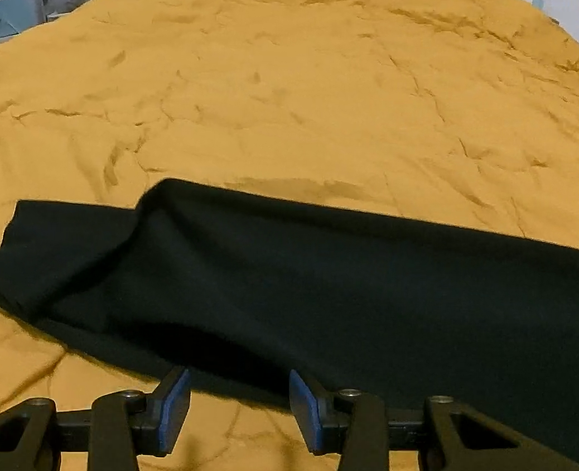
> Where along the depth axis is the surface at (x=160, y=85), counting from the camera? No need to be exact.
55 cm
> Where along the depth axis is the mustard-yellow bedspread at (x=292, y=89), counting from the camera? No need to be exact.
59 cm
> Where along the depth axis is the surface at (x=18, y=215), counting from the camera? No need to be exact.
27 cm
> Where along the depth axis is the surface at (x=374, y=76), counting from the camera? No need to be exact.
68 cm
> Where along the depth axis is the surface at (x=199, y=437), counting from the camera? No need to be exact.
20 cm
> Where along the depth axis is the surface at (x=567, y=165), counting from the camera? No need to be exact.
52 cm
